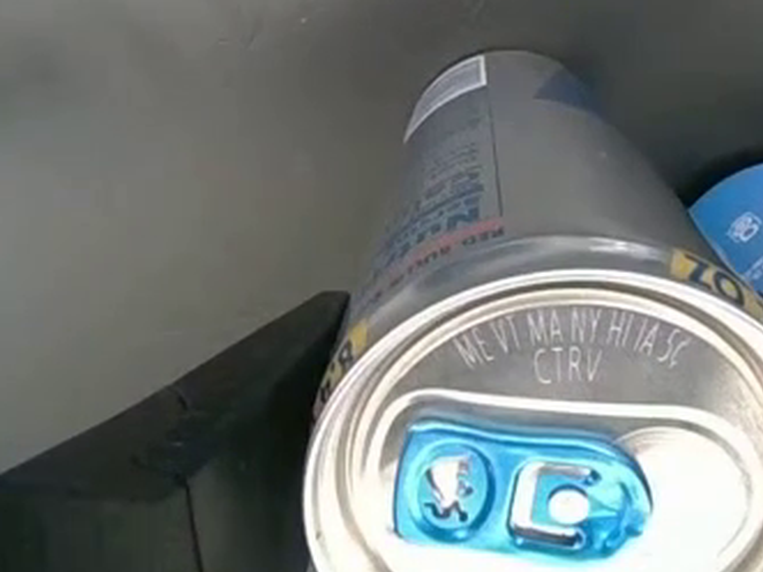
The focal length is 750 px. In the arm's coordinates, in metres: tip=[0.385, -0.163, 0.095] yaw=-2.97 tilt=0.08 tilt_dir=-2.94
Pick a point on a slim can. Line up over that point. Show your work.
Slim can: pixel (563, 432)
Going straight down, the gripper lands at: (533, 327)
Gap right in the picture ~ -0.004 m
Gap up in the picture ~ 0.011 m (measured in the arm's xy plane; from this camera angle, the point appears below the landing spot)
Picture right, in the arm's axes = (cos(yaw), sin(yaw)) = (cos(-2.97), sin(-2.97)) = (-0.985, -0.171)
Picture up, in the arm's axes = (-sin(yaw), cos(yaw)) = (0.171, -0.985)
Move = gap right * picture right + gap up * picture up = -0.004 * (-0.985, -0.171) + 0.011 * (0.171, -0.985) = (0.006, -0.010) m
New position = tip + move = (0.385, -0.163) + (0.006, -0.010) = (0.391, -0.173) m
Length of the move = sqrt(0.006**2 + (-0.010)**2) = 0.012 m
Already lined up (within 0.02 m)? 0.012 < 0.02, so yes
